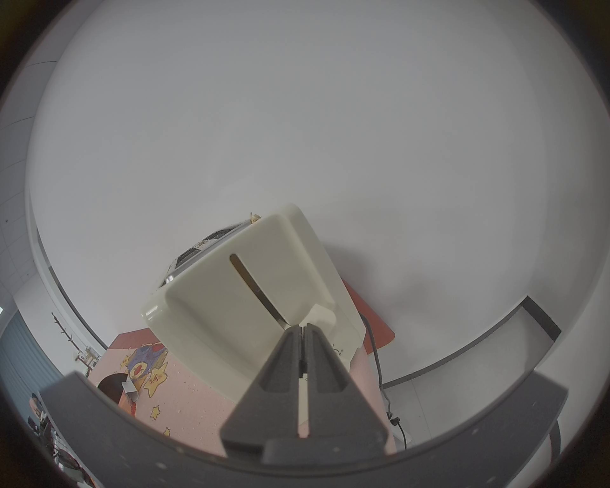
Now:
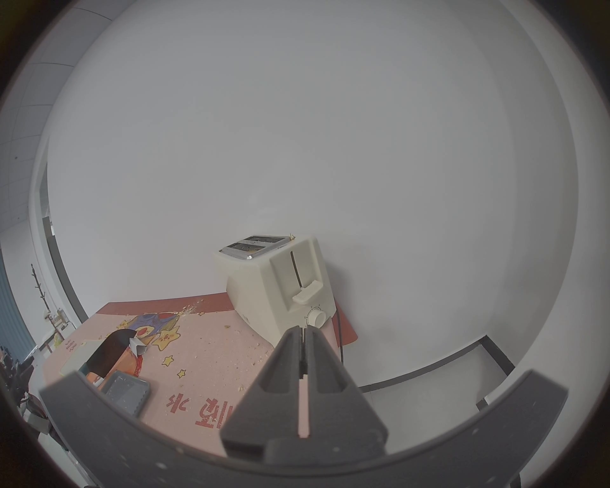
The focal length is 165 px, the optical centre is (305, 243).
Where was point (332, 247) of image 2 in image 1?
[339, 222]
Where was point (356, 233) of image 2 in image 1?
[373, 192]
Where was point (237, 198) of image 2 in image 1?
[186, 184]
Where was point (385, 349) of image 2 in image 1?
[427, 336]
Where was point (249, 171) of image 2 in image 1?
[192, 140]
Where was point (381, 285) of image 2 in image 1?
[419, 263]
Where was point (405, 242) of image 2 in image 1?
[445, 195]
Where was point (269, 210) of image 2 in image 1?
[232, 187]
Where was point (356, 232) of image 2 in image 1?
[372, 191]
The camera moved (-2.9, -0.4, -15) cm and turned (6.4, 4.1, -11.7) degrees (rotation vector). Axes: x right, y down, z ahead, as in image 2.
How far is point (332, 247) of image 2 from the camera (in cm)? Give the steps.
In image 1: (339, 222)
Lens distortion: small
Without the rotation = (339, 222) rotated by (-6.4, -4.1, 11.7) degrees = (328, 247)
Parallax in x = 328 - 332 = -4 px, too small to triangulate
Estimated depth ≈ 42.3 cm
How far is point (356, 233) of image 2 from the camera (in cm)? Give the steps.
In image 1: (373, 192)
Lens distortion: small
Without the rotation = (373, 192) rotated by (-6.4, -4.1, 11.7) degrees = (365, 225)
Parallax in x = 365 - 356 = 9 px, too small to triangulate
Estimated depth ≈ 40.8 cm
